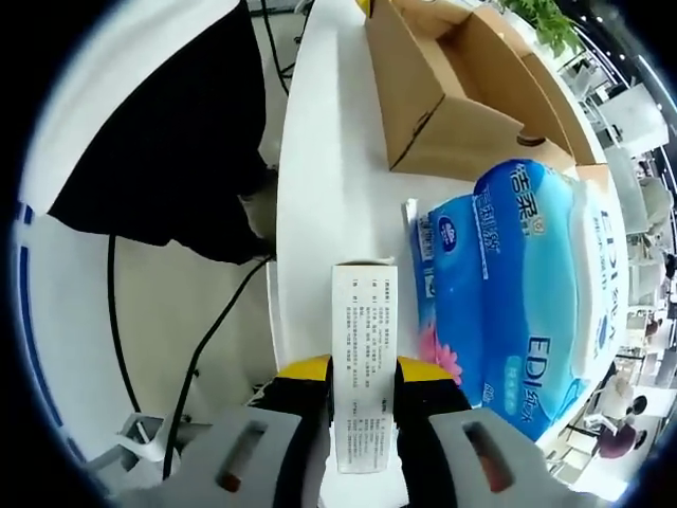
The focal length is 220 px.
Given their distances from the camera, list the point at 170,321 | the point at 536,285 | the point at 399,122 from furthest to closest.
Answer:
1. the point at 170,321
2. the point at 399,122
3. the point at 536,285

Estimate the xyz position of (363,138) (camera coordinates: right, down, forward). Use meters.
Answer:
(0.006, -0.103, 0.170)

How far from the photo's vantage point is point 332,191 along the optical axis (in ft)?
0.53

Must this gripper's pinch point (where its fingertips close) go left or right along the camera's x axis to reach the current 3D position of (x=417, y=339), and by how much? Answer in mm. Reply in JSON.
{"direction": "right", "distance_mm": 36}

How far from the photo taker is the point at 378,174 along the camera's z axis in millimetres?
169

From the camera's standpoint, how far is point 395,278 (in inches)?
3.91

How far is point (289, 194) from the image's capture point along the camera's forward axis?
0.15 meters

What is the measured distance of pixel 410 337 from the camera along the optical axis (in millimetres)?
160

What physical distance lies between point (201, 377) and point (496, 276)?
45.46 inches

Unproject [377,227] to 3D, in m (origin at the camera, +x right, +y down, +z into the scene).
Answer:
(0.015, -0.024, 0.164)

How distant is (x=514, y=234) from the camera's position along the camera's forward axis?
0.08m

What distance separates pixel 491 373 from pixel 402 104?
0.18 m

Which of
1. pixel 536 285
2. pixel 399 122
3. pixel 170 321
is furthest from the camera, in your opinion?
pixel 170 321

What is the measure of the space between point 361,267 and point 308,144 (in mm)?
120

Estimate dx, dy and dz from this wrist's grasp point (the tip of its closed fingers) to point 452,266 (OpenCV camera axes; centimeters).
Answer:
(4.9, -5.1, 0.3)

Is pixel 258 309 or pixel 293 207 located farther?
pixel 258 309

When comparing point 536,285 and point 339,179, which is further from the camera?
point 339,179

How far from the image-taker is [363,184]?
0.542 feet

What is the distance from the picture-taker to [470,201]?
0.362 feet

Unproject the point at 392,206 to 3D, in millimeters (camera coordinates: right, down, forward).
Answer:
(28, -41, 168)

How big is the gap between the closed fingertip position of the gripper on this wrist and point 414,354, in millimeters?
50

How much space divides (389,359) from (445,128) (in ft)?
0.43

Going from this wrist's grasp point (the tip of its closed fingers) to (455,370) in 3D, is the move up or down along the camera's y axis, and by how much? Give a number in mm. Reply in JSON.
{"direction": "down", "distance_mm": 20}

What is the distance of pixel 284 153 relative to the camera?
0.16m

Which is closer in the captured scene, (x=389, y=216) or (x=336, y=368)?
(x=336, y=368)

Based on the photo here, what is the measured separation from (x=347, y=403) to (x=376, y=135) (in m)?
0.19

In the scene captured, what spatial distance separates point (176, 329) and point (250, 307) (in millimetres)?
442
